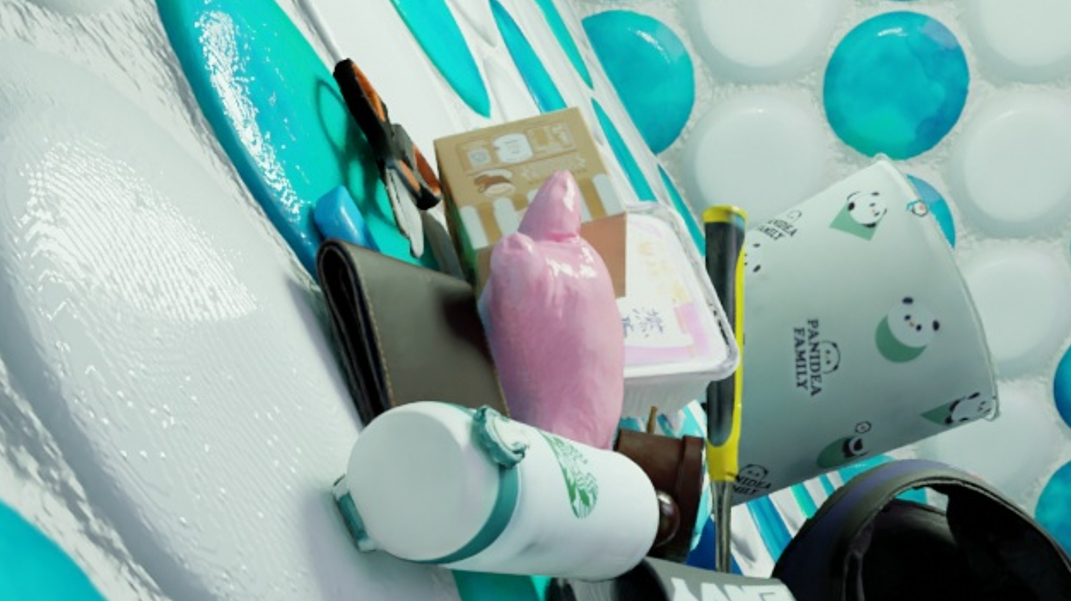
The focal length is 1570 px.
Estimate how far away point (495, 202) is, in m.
0.902
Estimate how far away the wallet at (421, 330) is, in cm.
72.1
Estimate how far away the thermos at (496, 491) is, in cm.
67.6
